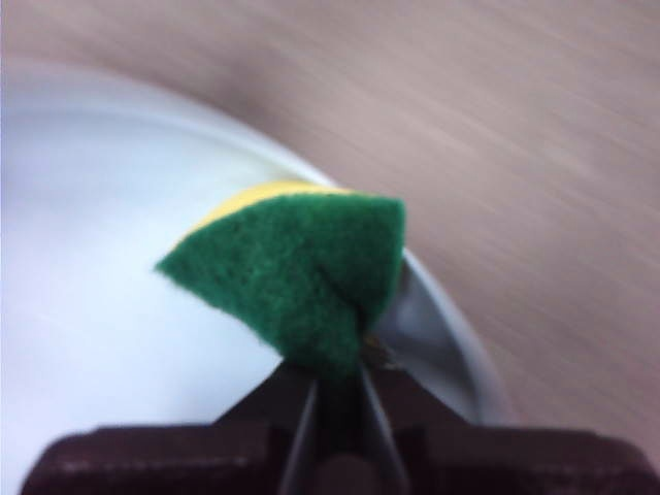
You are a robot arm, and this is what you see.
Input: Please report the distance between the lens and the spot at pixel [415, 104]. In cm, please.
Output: Looks like 31.7 cm.
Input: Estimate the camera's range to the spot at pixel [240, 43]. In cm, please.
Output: The camera is 32.7 cm from the spot at pixel [240, 43].
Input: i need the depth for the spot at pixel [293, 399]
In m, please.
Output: The camera is 0.088 m from the spot at pixel [293, 399].
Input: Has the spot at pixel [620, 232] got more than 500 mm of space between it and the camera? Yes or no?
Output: no
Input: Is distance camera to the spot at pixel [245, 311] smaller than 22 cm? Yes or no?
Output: yes
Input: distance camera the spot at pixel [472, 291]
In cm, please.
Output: Maybe 27.1 cm.
